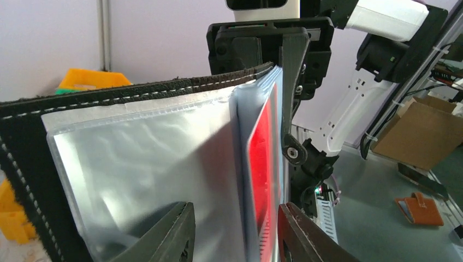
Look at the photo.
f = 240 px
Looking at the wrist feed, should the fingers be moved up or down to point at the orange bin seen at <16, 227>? down
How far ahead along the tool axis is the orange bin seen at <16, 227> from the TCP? approximately 182 mm
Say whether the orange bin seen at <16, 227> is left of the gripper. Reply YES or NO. YES
